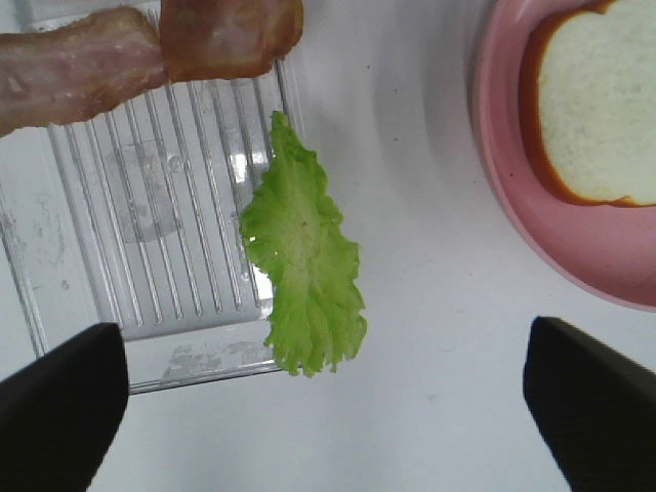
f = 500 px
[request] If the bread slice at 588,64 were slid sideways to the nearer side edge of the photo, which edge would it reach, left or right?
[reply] right
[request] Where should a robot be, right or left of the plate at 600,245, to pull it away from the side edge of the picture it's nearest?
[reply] left
